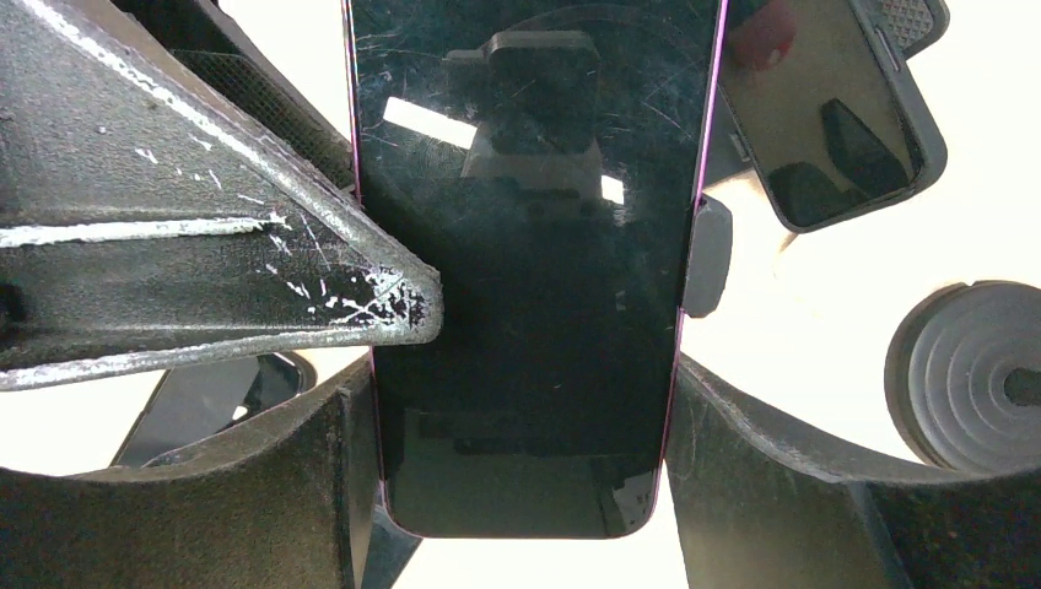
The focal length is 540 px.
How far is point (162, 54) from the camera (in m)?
0.08
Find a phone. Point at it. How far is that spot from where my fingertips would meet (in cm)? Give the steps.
Where the fingertips would meet: pixel (524, 357), depth ≈ 15.0 cm
Phone: pixel (843, 140), depth ≈ 21.4 cm
Forward = object depth - fingertip depth = 21.4 - 15.0 = 6.4 cm
Right of the fingertips ≈ 12.9 cm
Down from the fingertips ≈ -8.1 cm
Distance = √(forward² + right² + down²) = √(6.4² + 12.9² + (-8.1)²) = 16.5 cm
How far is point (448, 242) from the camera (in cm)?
10.8
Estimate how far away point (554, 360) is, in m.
0.12
